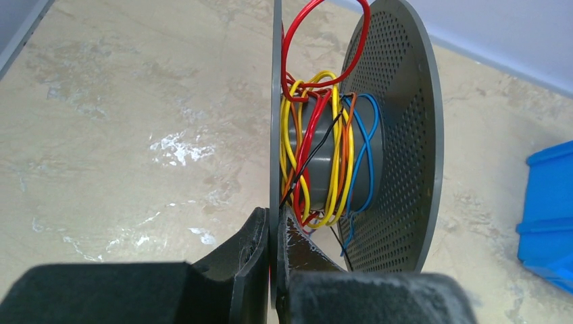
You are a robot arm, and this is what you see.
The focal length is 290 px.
closer to viewer the surface at (481, 63) vs the surface at (380, 54):
surface at (380, 54)
the surface at (100, 189) depth (from camera) (cm):
34
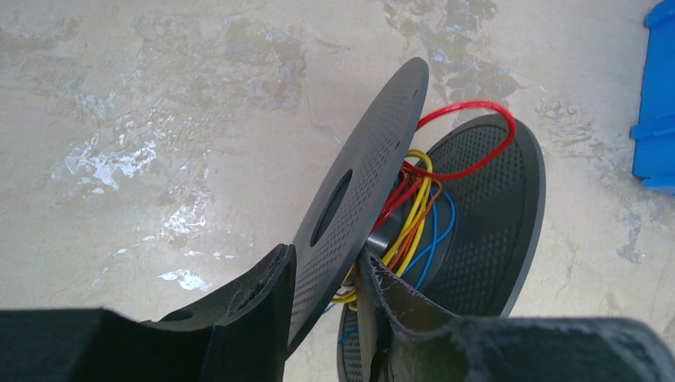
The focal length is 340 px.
closer to viewer the surface at (371, 188) vs the surface at (636, 135):
surface at (371, 188)
the surface at (600, 86) depth (from camera) (cm):
38
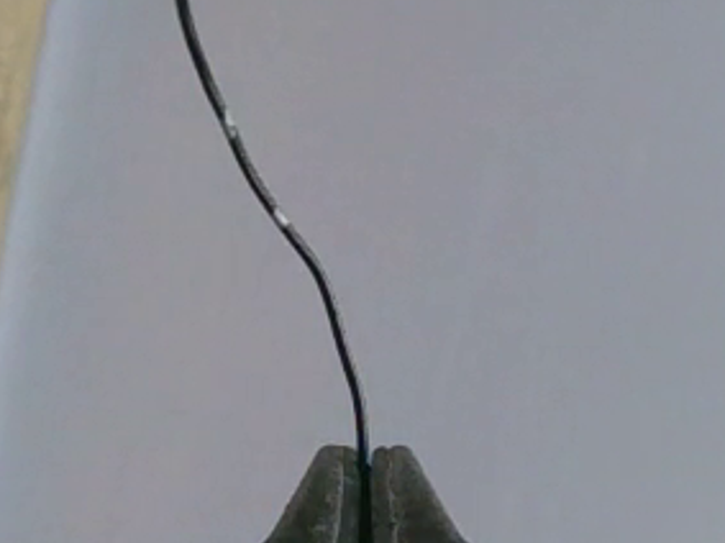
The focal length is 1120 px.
the surface at (523, 147) depth (from camera) (cm):
56
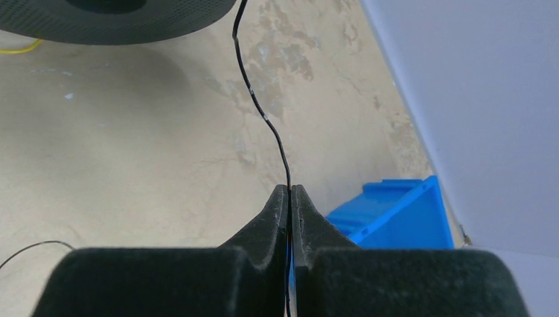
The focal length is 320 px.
the surface at (354, 224) depth (from camera) (cm):
39
